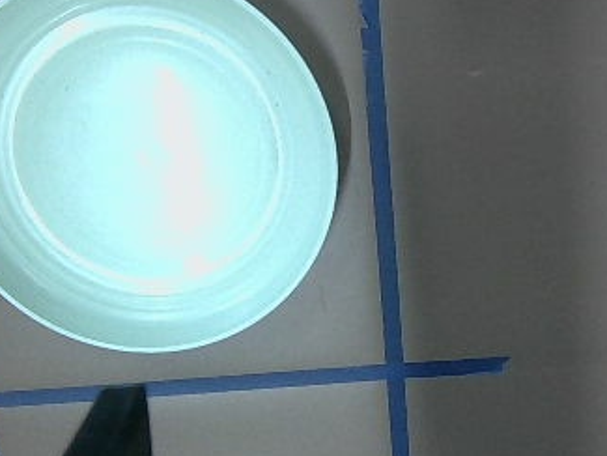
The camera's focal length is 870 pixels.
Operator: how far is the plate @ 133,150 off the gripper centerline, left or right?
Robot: Something like 13 centimeters to the left.
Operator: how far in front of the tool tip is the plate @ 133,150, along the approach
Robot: 29 centimeters forward.
